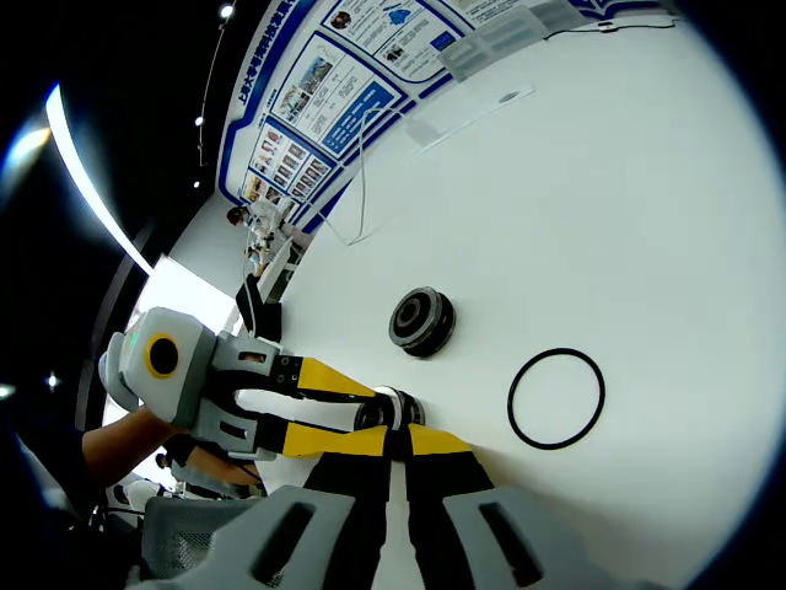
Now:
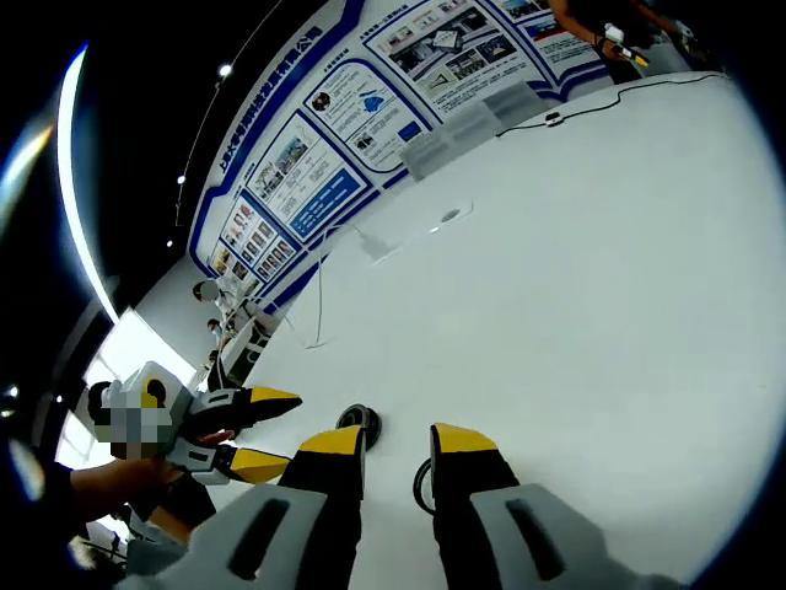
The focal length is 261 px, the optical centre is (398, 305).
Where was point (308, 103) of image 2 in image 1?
[327, 24]
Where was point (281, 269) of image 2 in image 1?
[317, 188]
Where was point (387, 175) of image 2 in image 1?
[422, 84]
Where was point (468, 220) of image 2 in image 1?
[529, 99]
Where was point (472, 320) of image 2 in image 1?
[569, 178]
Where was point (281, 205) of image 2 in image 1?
[311, 125]
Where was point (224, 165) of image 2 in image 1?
[243, 97]
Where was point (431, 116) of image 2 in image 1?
[465, 25]
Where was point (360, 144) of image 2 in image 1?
[390, 56]
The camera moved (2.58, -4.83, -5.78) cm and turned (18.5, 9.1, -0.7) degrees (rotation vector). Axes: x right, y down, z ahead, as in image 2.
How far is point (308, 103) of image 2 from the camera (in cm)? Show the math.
Match in image 1: (327, 24)
Lens distortion: too large to triangulate
Depth by eye ≈ 161.3 cm
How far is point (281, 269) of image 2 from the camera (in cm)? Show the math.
Match in image 1: (317, 188)
Lens distortion: too large to triangulate
Depth by eye ≈ 305.2 cm
